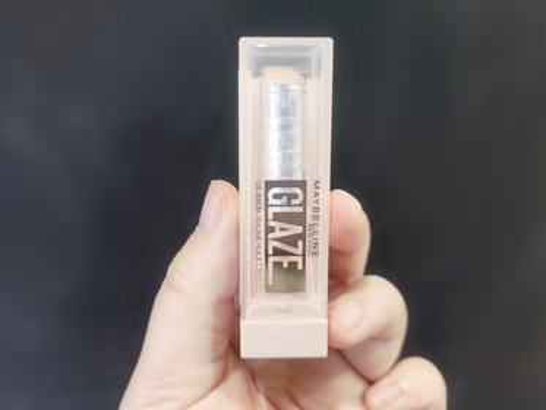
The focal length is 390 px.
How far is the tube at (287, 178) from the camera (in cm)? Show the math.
Opposite edges: (285, 37), (285, 357)
Physical size ~ 8.3 cm
Size in pixels = 357 - 37 = 320 px
Depth = focal length * physical size / size in pixels = 390 * 8.3 / 320 = 10.1 cm
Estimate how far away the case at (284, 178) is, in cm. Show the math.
Opposite edges: (284, 38), (284, 358)
Physical size ~ 8.4 cm
Size in pixels = 358 - 38 = 320 px
Depth = focal length * physical size / size in pixels = 390 * 8.4 / 320 = 10.2 cm
